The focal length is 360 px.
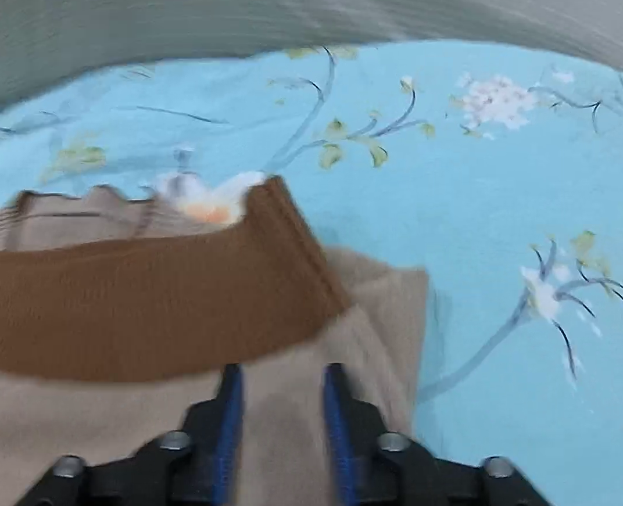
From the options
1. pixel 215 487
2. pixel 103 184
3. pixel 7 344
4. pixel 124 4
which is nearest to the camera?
pixel 215 487

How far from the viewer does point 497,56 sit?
265 mm

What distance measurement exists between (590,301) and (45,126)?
48.7 cm

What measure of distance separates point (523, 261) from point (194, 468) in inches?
6.88

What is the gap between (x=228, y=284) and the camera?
0.512 feet

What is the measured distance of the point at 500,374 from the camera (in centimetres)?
13.5

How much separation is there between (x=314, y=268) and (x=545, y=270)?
124 mm

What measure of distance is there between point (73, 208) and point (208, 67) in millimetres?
195

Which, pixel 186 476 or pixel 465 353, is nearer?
pixel 186 476

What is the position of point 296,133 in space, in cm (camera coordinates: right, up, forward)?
(-0.9, 8.3, 23.8)

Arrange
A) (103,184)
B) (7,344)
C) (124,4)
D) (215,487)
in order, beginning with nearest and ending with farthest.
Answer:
(215,487)
(7,344)
(103,184)
(124,4)

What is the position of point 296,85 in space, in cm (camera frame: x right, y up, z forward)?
(-1.0, 13.7, 26.9)

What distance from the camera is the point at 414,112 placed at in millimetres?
233

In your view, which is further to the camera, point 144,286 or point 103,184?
point 103,184

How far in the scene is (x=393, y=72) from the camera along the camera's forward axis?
26.0 centimetres

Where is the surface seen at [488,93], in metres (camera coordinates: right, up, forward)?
(0.141, 0.128, 0.239)

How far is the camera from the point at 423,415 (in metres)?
0.130

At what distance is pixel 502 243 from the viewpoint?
17.2 cm

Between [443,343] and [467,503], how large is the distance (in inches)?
3.54

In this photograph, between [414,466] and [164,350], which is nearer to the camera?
[414,466]

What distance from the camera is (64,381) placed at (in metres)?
0.130

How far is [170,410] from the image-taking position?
128 mm

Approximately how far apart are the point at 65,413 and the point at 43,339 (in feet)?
0.137
